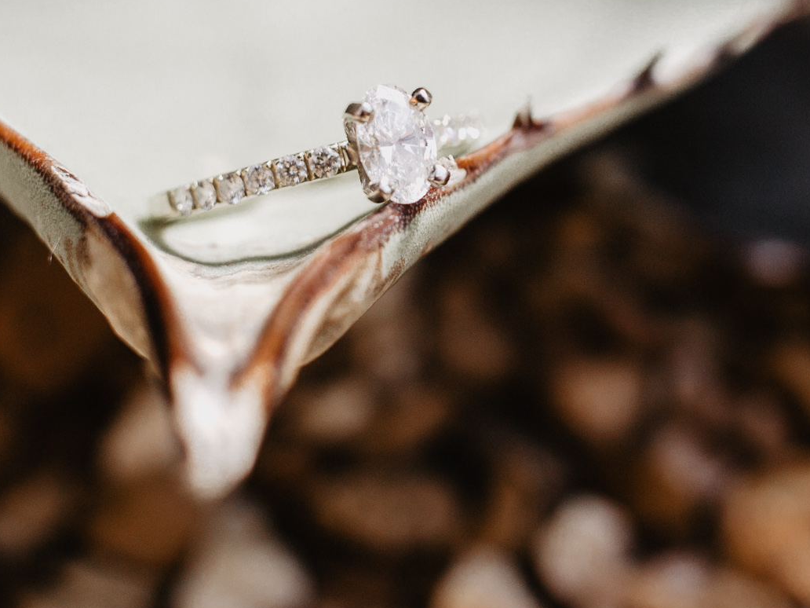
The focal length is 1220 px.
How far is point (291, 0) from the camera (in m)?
0.090
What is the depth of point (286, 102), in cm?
8.0
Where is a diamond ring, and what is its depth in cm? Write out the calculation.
Pixel: (365, 150)
Edge pixels: (150, 208), (481, 124)
Apparent size = √((481 - 150)² + (208 - 124)²) = 341 px
Real size ≈ 2.1 cm
Depth = focal length · real size / apparent size = 1220 · 2.1 / 341 = 7.5 cm
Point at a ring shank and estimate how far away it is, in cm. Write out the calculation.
Pixel: (293, 171)
Edge pixels: (148, 210), (479, 126)
Apparent size = √((479 - 148)² + (210 - 126)²) = 341 px
Real size ≈ 2.1 cm
Depth = focal length · real size / apparent size = 1220 · 2.1 / 341 = 7.5 cm
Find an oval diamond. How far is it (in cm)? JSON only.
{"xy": [395, 147], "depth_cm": 7.1}
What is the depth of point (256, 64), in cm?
8.3
